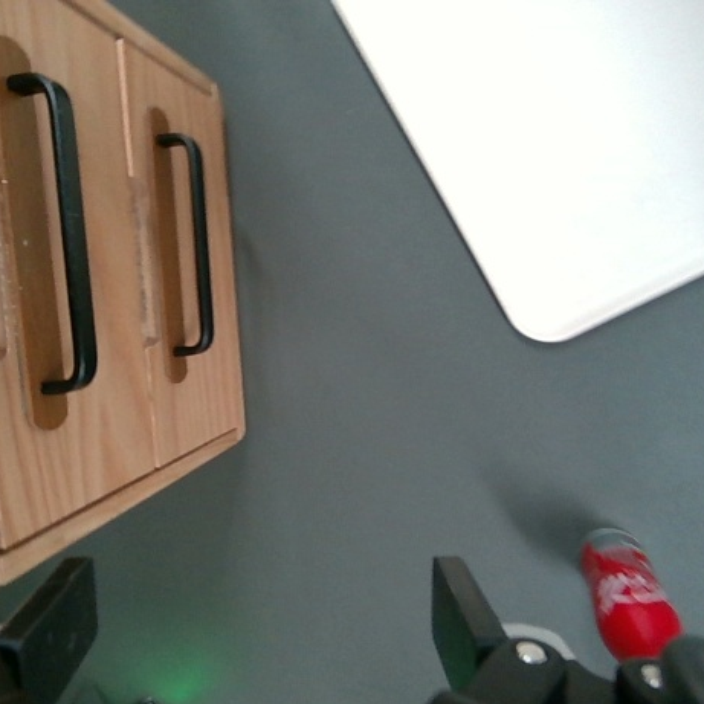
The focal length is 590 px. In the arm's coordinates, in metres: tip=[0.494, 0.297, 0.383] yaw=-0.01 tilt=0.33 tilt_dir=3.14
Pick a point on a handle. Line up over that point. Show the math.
Handle: pixel (28, 84)
Where the gripper would land: (428, 367)
Offset right in the picture ≈ -0.174 m
Offset up in the picture ≈ 0.181 m
Picture right, in the arm's axes = (cos(yaw), sin(yaw)) = (cos(-0.01), sin(-0.01)) = (1.000, -0.010)
Picture up, in the arm's axes = (-sin(yaw), cos(yaw)) = (0.010, 1.000)
Move = offset right × picture right + offset up × picture up = -0.174 × (1.000, -0.010) + 0.181 × (0.010, 1.000) = (-0.172, 0.183) m
New position = tip + move = (0.494, 0.297) + (-0.172, 0.183) = (0.322, 0.480) m
Distance to move = √((-0.172)² + 0.183²) = 0.251 m
Lined up already (within 0.02 m)? 0.251 ≥ 0.02, so no
